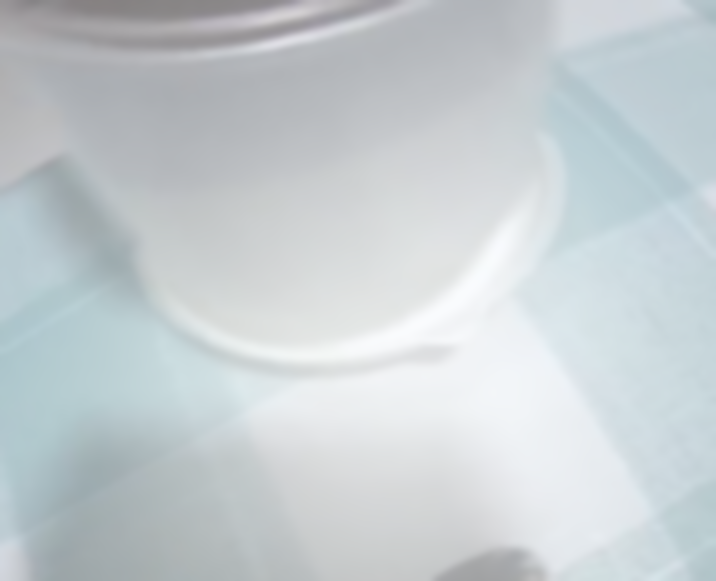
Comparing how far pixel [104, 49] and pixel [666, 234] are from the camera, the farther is pixel [666, 234].
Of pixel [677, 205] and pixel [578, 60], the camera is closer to pixel [677, 205].
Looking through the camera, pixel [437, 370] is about 19.0 centimeters away.
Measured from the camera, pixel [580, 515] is 16.2 centimeters away.
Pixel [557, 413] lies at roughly 17.9 centimeters from the camera.
